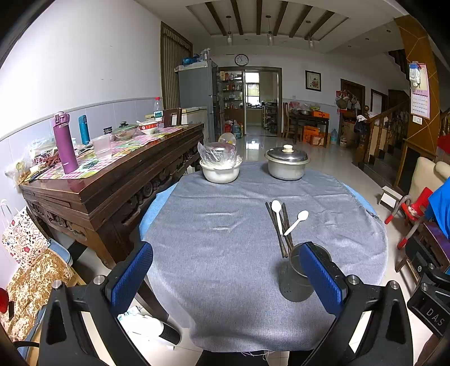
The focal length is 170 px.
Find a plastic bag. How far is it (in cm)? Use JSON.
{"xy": [218, 155], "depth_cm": 67.0}
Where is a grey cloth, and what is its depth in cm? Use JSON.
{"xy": [214, 271], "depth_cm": 36.0}
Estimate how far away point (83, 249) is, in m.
1.076
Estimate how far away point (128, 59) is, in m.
1.326
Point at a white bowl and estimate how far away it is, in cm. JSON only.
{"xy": [216, 176], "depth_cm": 70.5}
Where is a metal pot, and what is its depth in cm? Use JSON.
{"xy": [288, 162], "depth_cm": 68.9}
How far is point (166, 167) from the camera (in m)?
0.712
